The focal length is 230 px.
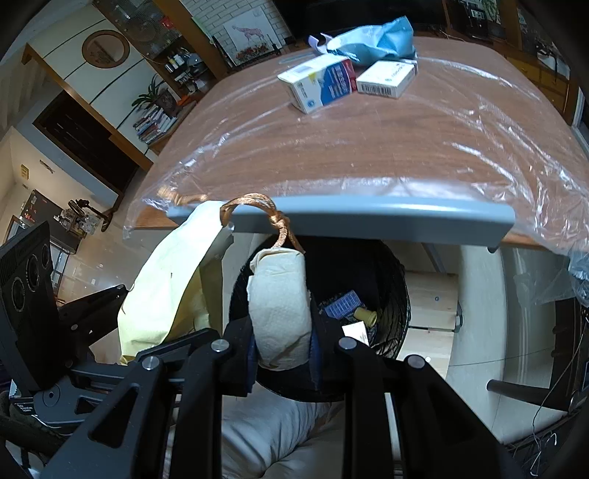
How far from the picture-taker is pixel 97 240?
2.598 meters

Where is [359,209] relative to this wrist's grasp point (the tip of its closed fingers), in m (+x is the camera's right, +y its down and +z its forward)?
(0.045, -0.060, 0.002)

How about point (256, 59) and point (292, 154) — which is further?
point (256, 59)

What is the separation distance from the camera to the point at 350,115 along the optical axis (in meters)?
0.194

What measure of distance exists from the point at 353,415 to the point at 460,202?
122mm

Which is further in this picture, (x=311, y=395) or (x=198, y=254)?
(x=311, y=395)

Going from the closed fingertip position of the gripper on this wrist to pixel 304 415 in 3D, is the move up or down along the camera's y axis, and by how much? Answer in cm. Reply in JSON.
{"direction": "down", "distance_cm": 29.0}

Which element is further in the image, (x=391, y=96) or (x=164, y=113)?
(x=164, y=113)

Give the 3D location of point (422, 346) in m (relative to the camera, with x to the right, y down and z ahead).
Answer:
(0.291, 0.207, 0.380)

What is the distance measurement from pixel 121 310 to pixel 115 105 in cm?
212.3

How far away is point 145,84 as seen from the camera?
137.5 centimetres

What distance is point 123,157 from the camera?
2.514 m

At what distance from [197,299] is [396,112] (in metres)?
0.232

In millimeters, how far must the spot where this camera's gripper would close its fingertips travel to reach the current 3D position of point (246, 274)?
201

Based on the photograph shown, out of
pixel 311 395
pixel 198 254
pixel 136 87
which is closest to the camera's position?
pixel 198 254

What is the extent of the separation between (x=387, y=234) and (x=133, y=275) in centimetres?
205.3

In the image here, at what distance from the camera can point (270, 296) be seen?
0.280 ft

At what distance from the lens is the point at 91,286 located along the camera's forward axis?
2.080 m

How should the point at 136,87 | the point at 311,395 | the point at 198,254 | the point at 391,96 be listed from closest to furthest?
1. the point at 198,254
2. the point at 391,96
3. the point at 311,395
4. the point at 136,87

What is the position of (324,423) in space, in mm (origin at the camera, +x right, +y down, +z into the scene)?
(93, 401, 399)

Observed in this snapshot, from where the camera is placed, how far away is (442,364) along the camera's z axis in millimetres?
342

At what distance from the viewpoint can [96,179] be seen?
7.557 feet

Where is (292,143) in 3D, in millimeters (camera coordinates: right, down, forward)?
(8, -105, 209)

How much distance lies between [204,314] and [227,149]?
0.688ft

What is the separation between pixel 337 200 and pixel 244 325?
9.2cm

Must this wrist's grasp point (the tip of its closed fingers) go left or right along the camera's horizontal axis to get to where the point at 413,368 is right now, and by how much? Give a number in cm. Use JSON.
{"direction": "right", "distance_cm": 4.2}

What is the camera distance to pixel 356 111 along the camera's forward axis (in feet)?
0.636
